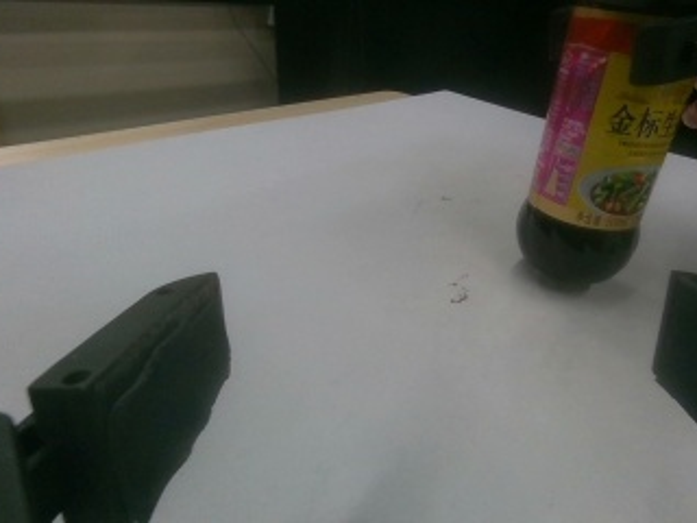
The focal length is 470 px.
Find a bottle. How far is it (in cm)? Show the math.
Pixel: (613, 118)
Edges: (543, 136), (659, 166)
Apparent size = √((659 - 543)² + (166 - 136)²) = 120 px
Physical size ≈ 5.7 cm
Distance = focal length × physical size / apparent size = 470 × 5.7 / 120 = 22.3 cm
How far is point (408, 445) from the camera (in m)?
0.174
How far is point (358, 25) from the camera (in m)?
1.212
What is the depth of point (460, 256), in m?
0.295
